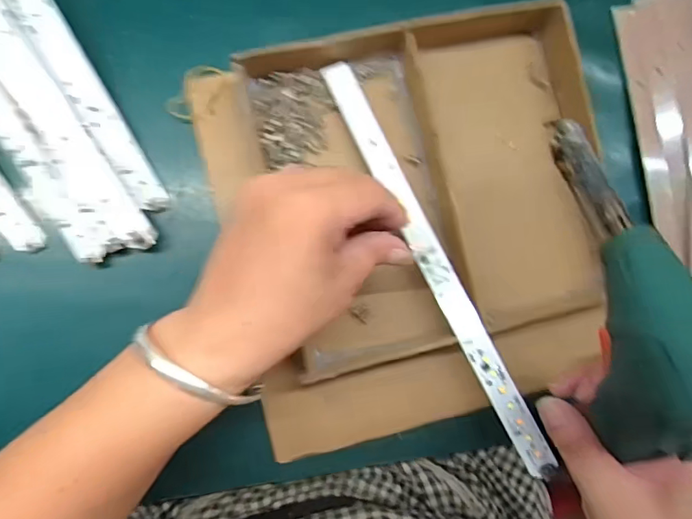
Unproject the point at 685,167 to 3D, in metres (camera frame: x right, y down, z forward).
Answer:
(0.246, -0.066, 0.351)

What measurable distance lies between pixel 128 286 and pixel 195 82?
139mm

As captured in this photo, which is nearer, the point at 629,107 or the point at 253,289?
the point at 253,289

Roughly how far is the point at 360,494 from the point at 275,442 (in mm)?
115

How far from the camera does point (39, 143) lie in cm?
30.3

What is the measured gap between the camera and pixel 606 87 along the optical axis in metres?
0.357

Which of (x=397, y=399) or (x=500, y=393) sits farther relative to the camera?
(x=397, y=399)

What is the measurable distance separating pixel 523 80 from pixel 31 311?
1.203ft

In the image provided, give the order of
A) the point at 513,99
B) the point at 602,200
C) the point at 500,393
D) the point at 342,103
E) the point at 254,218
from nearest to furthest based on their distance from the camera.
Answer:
the point at 254,218 < the point at 602,200 < the point at 500,393 < the point at 342,103 < the point at 513,99

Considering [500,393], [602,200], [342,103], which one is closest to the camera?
[602,200]

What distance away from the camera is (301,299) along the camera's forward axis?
222mm

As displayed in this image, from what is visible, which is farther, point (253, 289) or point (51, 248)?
point (51, 248)

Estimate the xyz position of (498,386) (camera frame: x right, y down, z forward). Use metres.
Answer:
(0.092, 0.076, 0.295)

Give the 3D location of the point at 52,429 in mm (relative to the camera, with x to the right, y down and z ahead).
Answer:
(-134, 78, 235)

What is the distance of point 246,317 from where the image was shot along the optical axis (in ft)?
0.723

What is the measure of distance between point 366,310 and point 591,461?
0.155m

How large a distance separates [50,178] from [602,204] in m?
0.314

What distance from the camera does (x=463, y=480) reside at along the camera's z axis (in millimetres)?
433

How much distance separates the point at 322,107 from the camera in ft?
1.106

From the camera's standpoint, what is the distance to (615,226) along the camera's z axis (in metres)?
0.233

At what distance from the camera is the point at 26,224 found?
0.319 metres

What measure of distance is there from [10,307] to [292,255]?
0.693 feet

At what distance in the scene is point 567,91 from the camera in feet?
1.092
